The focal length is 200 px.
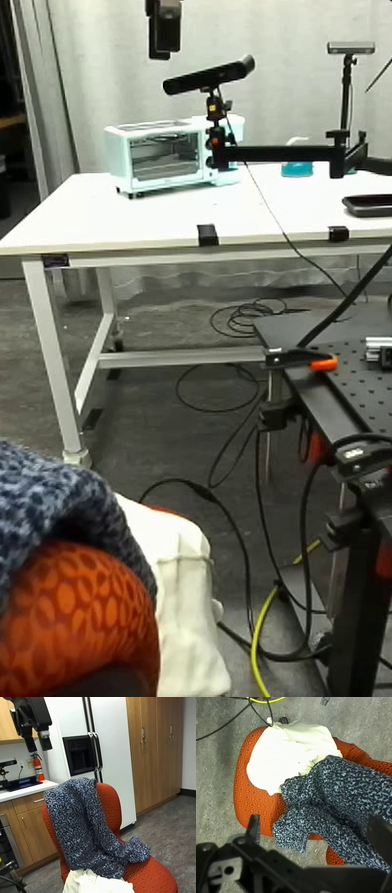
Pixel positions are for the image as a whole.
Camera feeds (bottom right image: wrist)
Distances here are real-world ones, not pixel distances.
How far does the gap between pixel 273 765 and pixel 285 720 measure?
0.531 m

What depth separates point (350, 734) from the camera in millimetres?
1287

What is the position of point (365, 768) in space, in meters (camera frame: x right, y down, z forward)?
(0.194, -0.072, 0.574)

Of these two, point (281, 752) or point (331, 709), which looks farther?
point (331, 709)

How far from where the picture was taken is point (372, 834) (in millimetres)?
155

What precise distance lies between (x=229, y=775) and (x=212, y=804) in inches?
9.95

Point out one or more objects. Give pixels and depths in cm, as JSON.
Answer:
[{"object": "white cloth", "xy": [284, 756], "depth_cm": 73.5}]

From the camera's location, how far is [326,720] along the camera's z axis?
123.4 centimetres

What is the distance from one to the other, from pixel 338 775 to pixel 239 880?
1.775 ft

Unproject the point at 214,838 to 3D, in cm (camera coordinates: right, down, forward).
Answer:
(-60.8, 33.8, 147.8)

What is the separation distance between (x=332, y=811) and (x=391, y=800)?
24.6cm

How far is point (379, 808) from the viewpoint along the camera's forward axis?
0.506 m

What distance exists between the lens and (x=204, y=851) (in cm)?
9.9

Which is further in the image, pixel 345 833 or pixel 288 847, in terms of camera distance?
pixel 288 847

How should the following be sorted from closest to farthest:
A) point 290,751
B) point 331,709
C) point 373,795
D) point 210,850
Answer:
1. point 210,850
2. point 373,795
3. point 290,751
4. point 331,709

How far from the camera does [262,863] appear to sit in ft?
0.290

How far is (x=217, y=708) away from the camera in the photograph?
1.105 metres

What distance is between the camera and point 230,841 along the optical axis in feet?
0.372
